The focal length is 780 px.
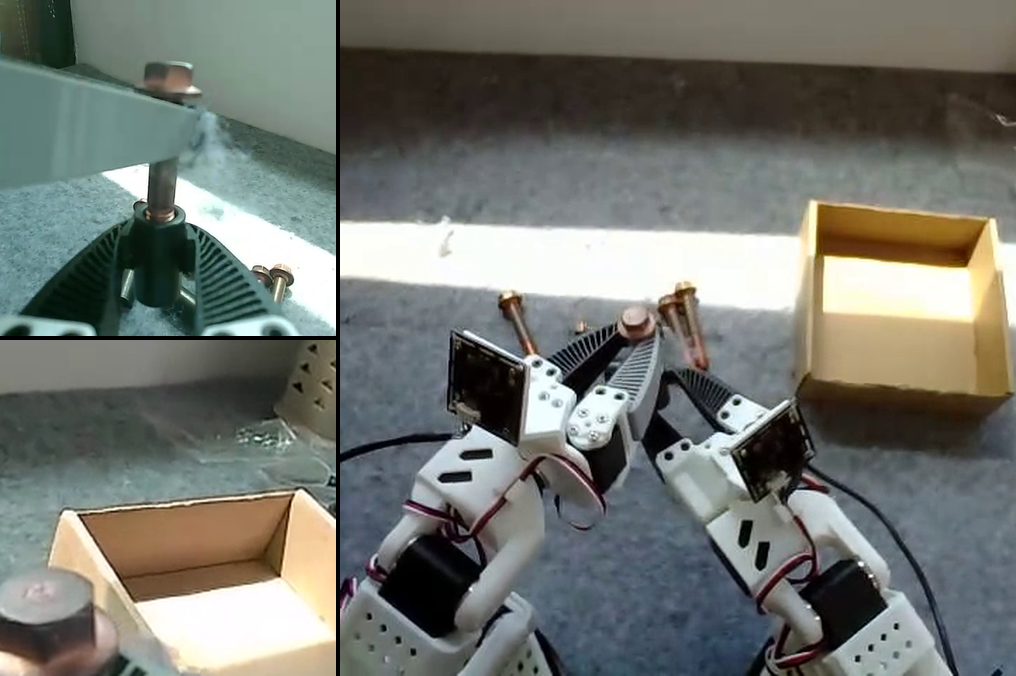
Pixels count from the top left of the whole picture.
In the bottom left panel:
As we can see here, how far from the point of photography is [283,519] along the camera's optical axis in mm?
449

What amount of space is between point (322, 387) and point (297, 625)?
0.774ft

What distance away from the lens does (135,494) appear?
0.490 meters

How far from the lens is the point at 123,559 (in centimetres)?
40.3

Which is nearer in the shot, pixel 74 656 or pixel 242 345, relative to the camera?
pixel 74 656

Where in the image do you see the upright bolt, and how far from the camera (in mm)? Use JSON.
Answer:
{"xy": [43, 615], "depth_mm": 111}

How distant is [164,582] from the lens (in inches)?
16.60

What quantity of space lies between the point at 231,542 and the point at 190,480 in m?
0.091

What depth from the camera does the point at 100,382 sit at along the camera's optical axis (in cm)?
59.6

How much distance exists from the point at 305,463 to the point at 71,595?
0.461 m

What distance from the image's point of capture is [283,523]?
0.449 meters

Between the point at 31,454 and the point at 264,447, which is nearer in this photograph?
the point at 31,454

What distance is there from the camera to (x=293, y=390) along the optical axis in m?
0.627

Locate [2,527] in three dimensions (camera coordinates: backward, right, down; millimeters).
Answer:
(-424, -91, 10)

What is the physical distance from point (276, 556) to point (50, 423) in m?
0.184

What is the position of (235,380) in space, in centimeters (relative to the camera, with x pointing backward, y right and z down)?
(-67.9, 5.6, -10.8)

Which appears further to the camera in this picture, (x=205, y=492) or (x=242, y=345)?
(x=242, y=345)

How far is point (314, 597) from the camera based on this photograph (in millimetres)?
437
